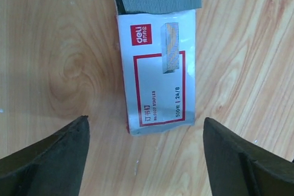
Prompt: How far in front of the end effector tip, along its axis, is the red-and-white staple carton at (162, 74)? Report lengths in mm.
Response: 12 millimeters

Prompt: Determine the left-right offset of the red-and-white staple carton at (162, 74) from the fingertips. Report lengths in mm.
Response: 9 millimeters right

